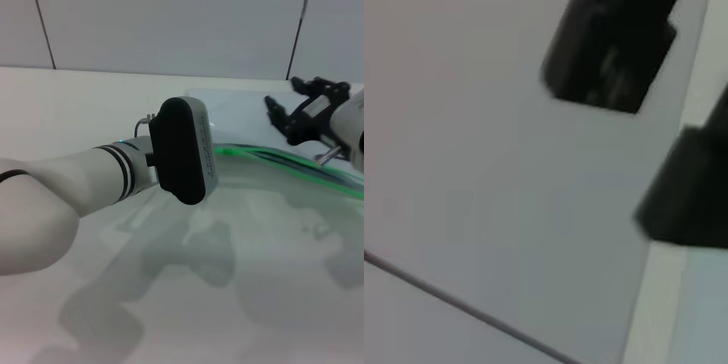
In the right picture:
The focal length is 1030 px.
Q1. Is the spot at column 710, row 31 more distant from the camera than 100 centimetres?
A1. No.

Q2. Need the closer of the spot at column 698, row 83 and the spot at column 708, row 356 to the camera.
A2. The spot at column 708, row 356.

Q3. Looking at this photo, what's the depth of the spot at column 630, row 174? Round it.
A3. Approximately 46 centimetres.

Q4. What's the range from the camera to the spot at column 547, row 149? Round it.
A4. Approximately 43 centimetres.

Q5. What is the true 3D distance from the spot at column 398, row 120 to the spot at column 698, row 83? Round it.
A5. Approximately 16 centimetres.

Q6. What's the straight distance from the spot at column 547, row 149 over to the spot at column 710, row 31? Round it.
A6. Approximately 12 centimetres.

